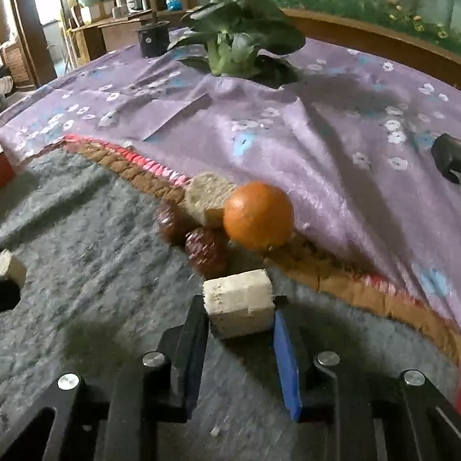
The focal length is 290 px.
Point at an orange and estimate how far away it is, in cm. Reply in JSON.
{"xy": [258, 212], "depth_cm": 12.9}
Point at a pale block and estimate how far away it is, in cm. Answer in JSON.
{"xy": [238, 301], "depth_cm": 11.1}
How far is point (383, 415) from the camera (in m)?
0.062
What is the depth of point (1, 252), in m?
0.119
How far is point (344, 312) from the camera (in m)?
0.126
